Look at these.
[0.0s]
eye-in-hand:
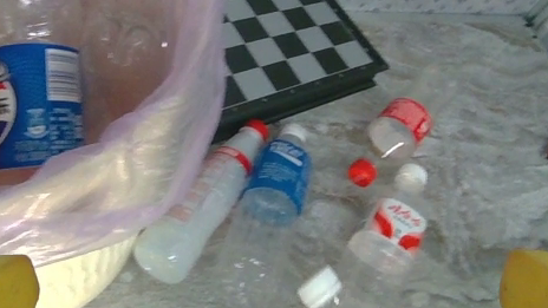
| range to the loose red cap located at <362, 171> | 52.2 centimetres. |
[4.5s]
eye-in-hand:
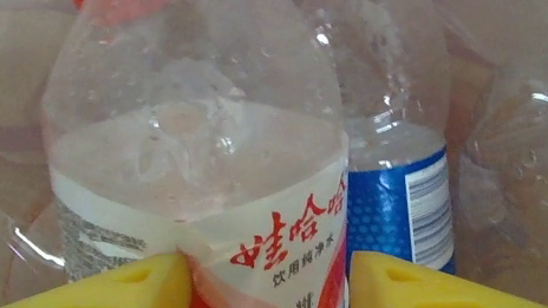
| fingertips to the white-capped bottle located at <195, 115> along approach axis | 0.8 centimetres. |
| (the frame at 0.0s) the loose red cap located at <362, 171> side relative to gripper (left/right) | Right. |
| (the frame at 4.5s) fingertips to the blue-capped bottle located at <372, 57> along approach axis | 6.3 centimetres. |
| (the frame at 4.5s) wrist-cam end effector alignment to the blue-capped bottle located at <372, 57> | 3.2 centimetres to the right / 2.5 centimetres up. |
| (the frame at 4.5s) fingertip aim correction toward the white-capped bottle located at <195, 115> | 1.3 centimetres to the left / 3.2 centimetres up. |
